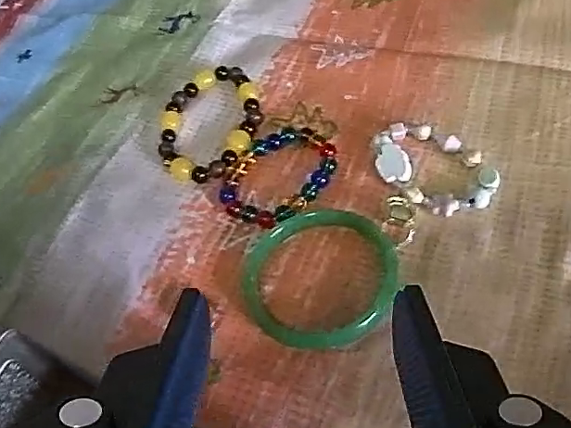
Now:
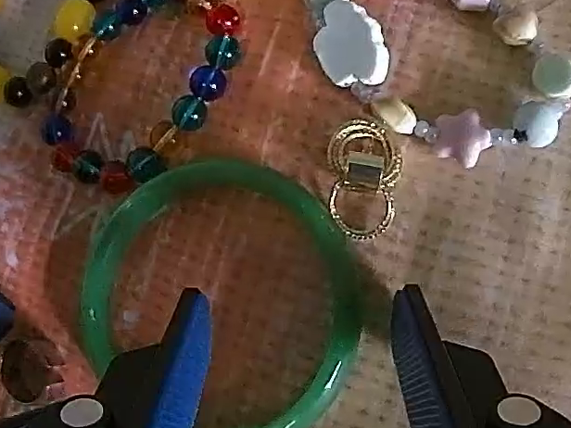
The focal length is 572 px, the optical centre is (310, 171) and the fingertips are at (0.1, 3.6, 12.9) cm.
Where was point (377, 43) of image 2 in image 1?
[407, 162]
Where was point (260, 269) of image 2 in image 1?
[346, 260]
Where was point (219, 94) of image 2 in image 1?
[325, 184]
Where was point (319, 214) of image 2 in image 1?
[380, 235]
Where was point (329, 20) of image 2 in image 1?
[384, 152]
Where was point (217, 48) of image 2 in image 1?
[324, 163]
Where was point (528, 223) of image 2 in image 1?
[477, 241]
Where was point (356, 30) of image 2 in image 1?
[397, 156]
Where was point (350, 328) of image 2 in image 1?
[392, 283]
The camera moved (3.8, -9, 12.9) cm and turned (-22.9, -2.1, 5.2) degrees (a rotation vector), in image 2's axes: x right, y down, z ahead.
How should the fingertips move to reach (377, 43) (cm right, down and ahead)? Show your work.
In image 1: (407, 162)
Lens distortion: small
Without the rotation = (407, 162) rotated by (22.9, 2.1, -5.2) degrees = (427, -93)
Parallax in y = -93 - 43 = -136 px
Pixels from centre = -93 - 171 = -264 px
Depth = (focal length × move down - pixels from centre × move ahead) / parallax = (572 × (-9) - (-264) × 12.9) / (-136) = (-5148 - (-3405.6)) / (-136) = -1742.4 / (-136) = 12.8 cm
Right of the camera = (x - centre x) × depth / focal length = (377 - 310) × 12.8 / 572 = 1.5 cm
Down from the camera = (y - centre y) × depth / focal length = (43 - 171) × 12.8 / 572 = -2.9 cm
Offset = (right, down, depth) - fingertips = (1.5, -2.9, 12.8) - (0.1, 3.6, 12.9) = (1.4, -6.5, -0.1) cm
If I closed now, would that point be between the fingertips? no
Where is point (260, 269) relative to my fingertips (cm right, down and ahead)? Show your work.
In image 1: (346, 260)
Lens distortion: small
Without the rotation = (346, 260) rotated by (22.9, 2.1, -5.2) degrees = (366, 23)
Parallax in y = 23 - 269 = -246 px
Pixels from centre = 23 - 171 = -148 px
Depth = (focal length × move down - pixels from centre × move ahead) / parallax = (572 × (-9) - (-148) × 12.9) / (-246) = (-5148 - (-1909.2)) / (-246) = -3238.8 / (-246) = 13.2 cm
Right of the camera = (x - centre x) × depth / focal length = (260 - 310) × 13.2 / 572 = -1.2 cm
Down from the camera = (y - centre y) × depth / focal length = (269 - 171) × 13.2 / 572 = 2.3 cm
Offset = (right, down, depth) - fingertips = (-1.2, 2.3, 13.2) - (0.1, 3.6, 12.9) = (-1.3, -1.3, 0.3) cm
If I closed now, would that point be between the fingertips? maybe
